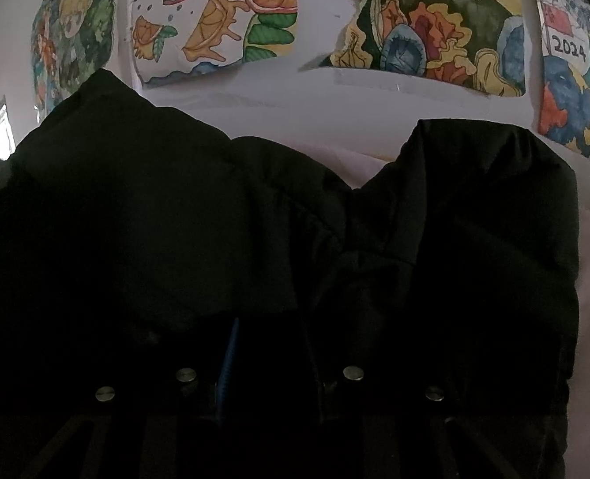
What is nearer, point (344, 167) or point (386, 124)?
point (344, 167)

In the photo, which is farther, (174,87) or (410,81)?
(174,87)

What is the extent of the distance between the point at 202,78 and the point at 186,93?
0.119ft

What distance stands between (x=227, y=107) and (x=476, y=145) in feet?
0.963

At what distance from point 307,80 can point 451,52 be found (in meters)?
0.165

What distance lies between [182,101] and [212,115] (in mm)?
56

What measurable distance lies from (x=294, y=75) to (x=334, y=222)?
0.733 ft

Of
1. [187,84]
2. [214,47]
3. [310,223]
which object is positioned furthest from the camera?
[187,84]

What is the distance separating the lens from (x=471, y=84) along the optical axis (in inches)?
8.05

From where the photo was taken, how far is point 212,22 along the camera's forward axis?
0.802 feet

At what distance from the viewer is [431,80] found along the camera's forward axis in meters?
0.221

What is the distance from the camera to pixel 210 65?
275mm

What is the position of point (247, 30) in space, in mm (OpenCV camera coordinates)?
(-48, -243, 243)

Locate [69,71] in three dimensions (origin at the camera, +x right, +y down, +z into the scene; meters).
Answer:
(-0.470, -0.377, 0.344)

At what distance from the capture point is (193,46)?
0.265 meters

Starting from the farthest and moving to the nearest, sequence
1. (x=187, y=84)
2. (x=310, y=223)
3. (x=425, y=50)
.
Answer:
1. (x=187, y=84)
2. (x=425, y=50)
3. (x=310, y=223)

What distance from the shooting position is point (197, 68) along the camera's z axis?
0.925 feet

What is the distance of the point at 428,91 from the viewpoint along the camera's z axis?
0.751 ft

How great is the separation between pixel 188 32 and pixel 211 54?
0.053 metres

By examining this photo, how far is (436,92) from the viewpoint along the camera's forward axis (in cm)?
22.6

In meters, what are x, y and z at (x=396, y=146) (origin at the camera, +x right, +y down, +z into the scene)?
(0.112, -0.101, 0.270)

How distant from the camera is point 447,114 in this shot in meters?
0.232
